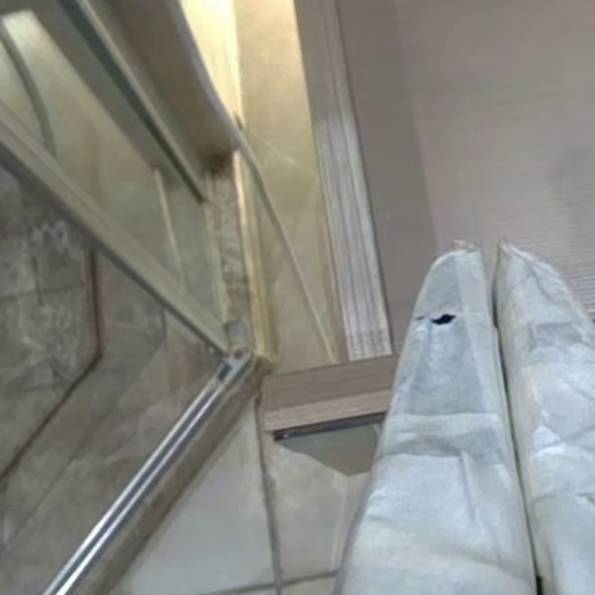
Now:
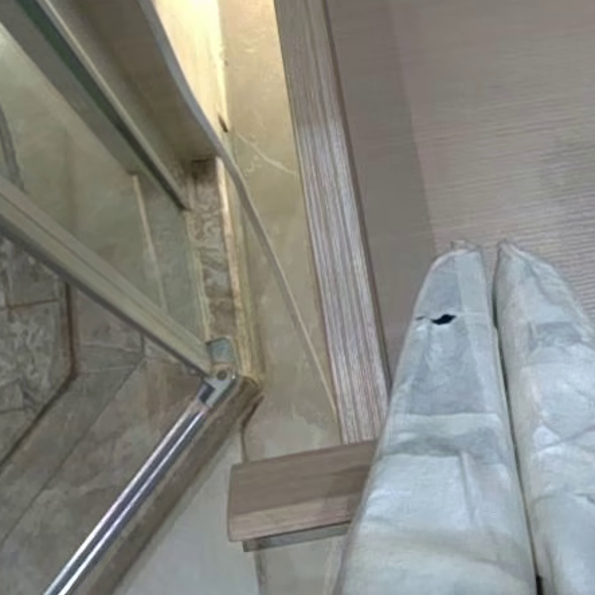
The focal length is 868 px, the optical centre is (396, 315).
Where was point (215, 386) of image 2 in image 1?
[232, 364]
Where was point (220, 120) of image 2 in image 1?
[237, 118]
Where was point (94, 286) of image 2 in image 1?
[134, 266]
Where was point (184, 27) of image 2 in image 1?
[206, 32]
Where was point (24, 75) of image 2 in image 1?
[61, 76]
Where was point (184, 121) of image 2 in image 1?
[206, 119]
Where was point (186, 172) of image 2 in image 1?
[205, 167]
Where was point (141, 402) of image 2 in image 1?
[163, 380]
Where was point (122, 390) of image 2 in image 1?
[145, 369]
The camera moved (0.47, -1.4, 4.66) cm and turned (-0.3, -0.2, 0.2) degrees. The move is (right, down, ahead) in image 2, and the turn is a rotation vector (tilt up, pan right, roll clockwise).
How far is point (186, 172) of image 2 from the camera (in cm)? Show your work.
Same point in image 1: (205, 167)
Lens distortion: small
Corrected for the turn = (205, 167) rotated by (0.3, 0.2, -0.2) degrees = (207, 163)
Shift in x = 207 - 186 = 21 px
Pixels from centre = 207 - 396 = -189 px
Depth = (focal length * move right - pixels from centre * move ahead) / shift = (868 * 0.47 - (-189) * 4.66) / 21 = (407.96 - (-880.74)) / 21 = 1288.7 / 21 = 61.4 cm
